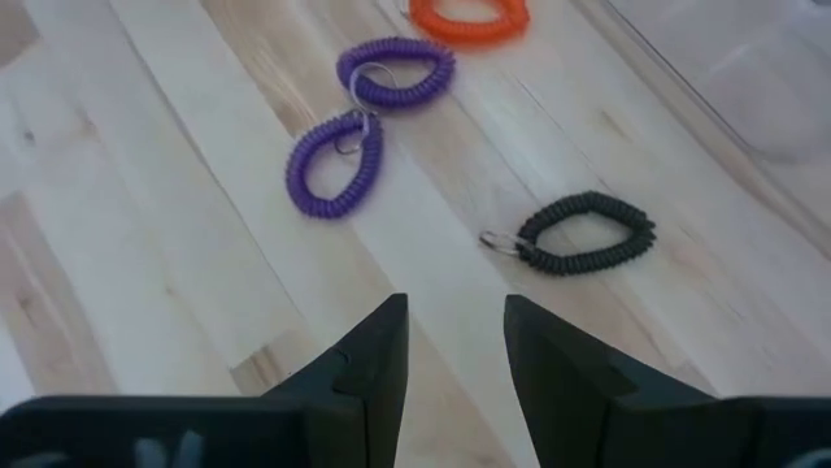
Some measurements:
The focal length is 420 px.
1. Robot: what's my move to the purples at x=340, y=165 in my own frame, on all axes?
Left: 4.9 cm; up: 1.5 cm; forward: 11.2 cm.
